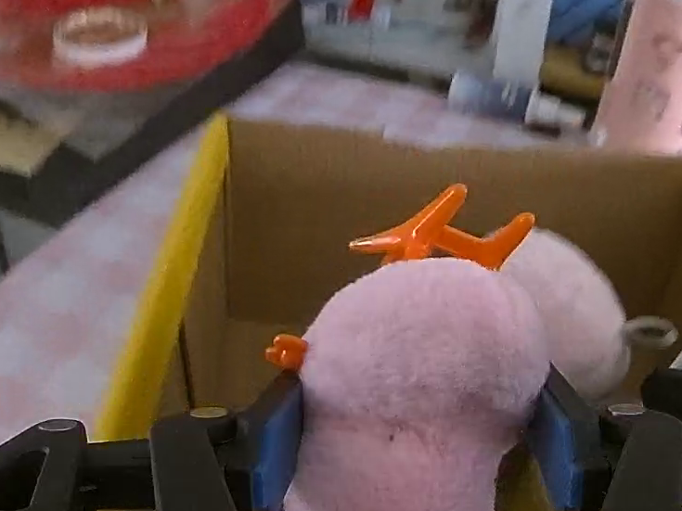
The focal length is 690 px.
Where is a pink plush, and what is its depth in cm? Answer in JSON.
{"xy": [428, 362], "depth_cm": 12.2}
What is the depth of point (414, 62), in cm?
68.8
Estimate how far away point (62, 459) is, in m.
0.08
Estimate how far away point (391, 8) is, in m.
0.75
